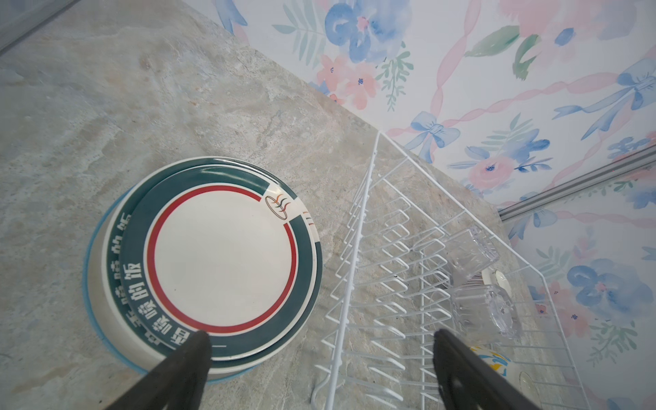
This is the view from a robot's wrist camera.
[request] How much further from the lens than the tabletop located at column 142, row 89 is pixel column 249, row 104?
A: 0.089 meters
B: 0.030 meters
C: 0.052 meters
D: 0.018 meters
[reply] A
[request] So how far away from us is pixel column 507, row 142 in this picture?
A: 0.140 meters
B: 0.625 meters
C: 0.066 meters
D: 0.296 meters
[reply] B
[request] How far is pixel column 390, row 354 from where the picture was taken?
A: 0.326 meters
B: 0.230 meters
[reply] A
[request] How far off is the stacked green-rimmed plates located at column 224, row 259 from whoever took this picture?
A: 0.251 meters
B: 0.477 meters
C: 1.727 meters
D: 0.908 meters
[reply] A
[request] Give me the range from the camera to pixel column 148, row 225.
A: 0.092 meters
B: 0.043 meters
C: 0.200 meters
D: 0.434 meters
[reply] C
[request] Which one is more in the foreground, pixel column 594, row 41 or pixel column 370, row 275?
A: pixel column 370, row 275
B: pixel column 594, row 41
[reply] A
[request] How much distance separates the camera from pixel column 493, row 250?
A: 0.213 meters
B: 0.679 meters
C: 0.380 meters
[reply] C
